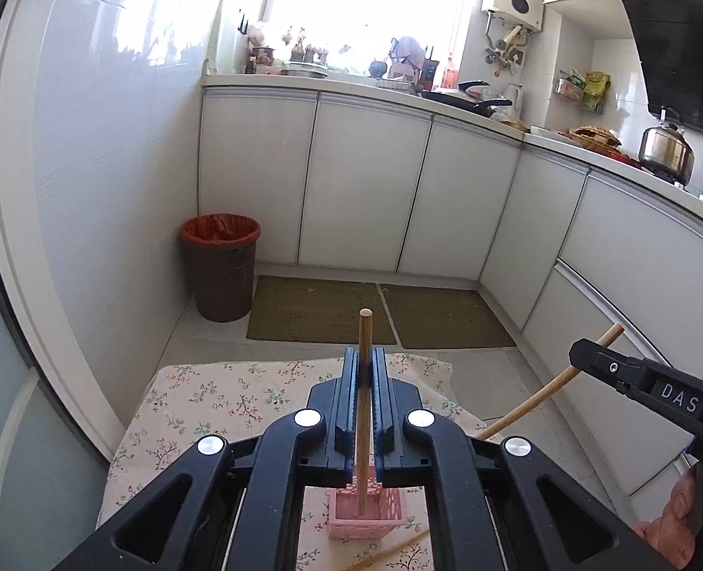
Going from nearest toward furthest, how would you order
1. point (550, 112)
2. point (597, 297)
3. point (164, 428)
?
point (164, 428), point (597, 297), point (550, 112)

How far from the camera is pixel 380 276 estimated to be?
1289mm

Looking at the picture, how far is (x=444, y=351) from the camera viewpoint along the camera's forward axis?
1.012 meters

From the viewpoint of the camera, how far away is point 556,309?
0.846m

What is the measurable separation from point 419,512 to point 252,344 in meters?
0.713

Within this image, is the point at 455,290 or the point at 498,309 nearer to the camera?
the point at 498,309

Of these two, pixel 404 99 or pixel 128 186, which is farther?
pixel 404 99

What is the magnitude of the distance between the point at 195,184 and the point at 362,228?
63.7 cm

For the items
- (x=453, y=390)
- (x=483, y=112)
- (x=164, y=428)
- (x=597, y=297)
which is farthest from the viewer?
(x=483, y=112)

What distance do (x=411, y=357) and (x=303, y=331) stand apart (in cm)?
48.7

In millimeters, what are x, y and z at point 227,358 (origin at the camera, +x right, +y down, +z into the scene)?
(-364, 213, 839)

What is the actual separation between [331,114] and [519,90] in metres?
1.092

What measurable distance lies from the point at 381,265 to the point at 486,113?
2.516 feet

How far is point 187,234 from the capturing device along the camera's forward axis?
32.10 inches

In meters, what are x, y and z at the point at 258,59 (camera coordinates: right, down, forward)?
(-0.455, -1.061, 1.133)

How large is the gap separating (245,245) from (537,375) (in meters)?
1.064

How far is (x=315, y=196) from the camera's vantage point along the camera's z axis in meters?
1.054

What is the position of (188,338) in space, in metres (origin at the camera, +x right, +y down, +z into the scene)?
(-0.512, 0.167, 0.872)

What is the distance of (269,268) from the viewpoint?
1.199 meters

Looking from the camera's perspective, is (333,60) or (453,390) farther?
(333,60)

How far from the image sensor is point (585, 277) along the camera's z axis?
726 mm

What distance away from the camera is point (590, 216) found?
27.59 inches

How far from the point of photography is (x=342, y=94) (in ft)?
2.857
